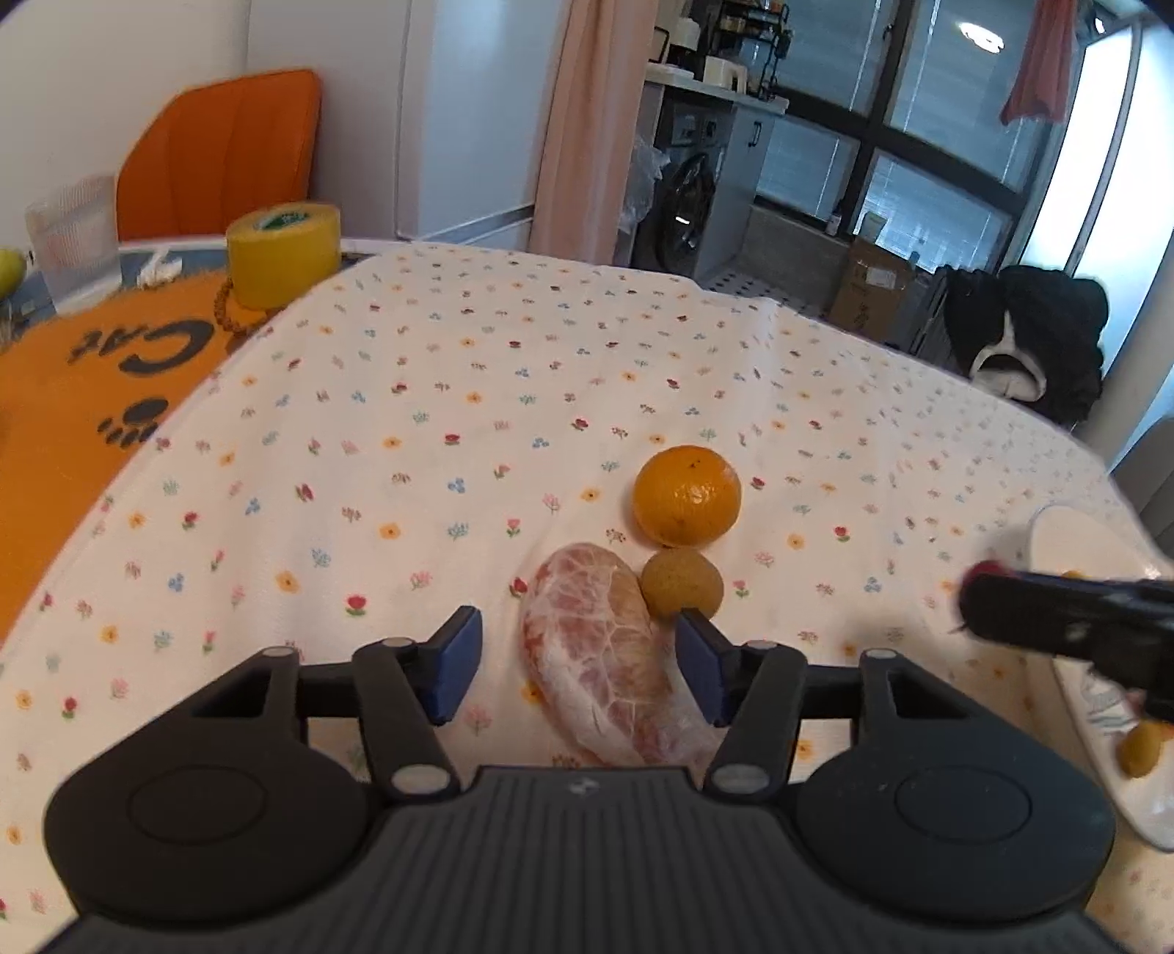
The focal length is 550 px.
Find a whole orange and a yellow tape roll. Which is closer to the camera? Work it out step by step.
Whole orange: at (687, 494), depth ~ 18.6 cm
Yellow tape roll: at (283, 249), depth ~ 27.4 cm
Depths: 18.6 < 27.4
Closer to the camera: whole orange
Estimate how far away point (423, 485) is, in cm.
20.4
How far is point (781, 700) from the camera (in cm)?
7.9
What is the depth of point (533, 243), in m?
1.04
